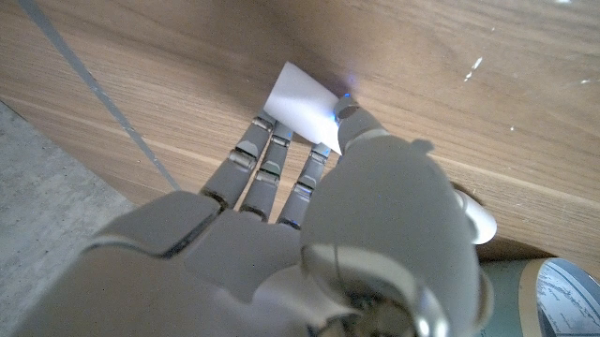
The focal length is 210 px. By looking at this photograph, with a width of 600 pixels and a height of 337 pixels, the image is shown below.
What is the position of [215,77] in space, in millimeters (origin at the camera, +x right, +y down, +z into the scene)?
(-71, -73, 166)

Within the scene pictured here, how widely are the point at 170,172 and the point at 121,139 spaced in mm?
74

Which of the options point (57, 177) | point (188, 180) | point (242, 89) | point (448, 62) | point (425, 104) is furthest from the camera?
point (57, 177)

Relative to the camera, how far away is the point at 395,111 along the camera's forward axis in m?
0.149

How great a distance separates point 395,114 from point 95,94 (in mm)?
301

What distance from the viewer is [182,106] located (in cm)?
20.3

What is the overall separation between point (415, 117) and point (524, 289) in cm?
21.6

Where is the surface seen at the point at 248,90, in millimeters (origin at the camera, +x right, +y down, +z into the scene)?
(-44, -63, 167)

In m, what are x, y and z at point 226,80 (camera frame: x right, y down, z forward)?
(-0.061, -0.070, 0.166)

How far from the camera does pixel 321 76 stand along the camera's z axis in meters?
0.140

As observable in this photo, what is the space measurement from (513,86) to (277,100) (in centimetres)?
13.5

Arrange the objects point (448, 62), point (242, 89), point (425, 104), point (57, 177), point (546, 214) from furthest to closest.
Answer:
point (57, 177)
point (546, 214)
point (242, 89)
point (425, 104)
point (448, 62)

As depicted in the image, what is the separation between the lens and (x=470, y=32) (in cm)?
10.5

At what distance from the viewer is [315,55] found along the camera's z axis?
0.434 ft

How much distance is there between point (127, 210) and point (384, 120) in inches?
26.95

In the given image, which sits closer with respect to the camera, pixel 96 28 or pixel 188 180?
pixel 96 28

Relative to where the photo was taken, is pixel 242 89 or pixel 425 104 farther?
pixel 242 89

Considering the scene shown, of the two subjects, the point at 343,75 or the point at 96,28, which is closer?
the point at 343,75

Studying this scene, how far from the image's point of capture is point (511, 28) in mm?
100

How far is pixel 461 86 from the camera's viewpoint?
125mm

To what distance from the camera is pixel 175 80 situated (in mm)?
179

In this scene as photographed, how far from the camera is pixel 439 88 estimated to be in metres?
0.129

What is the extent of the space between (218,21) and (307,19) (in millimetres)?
58
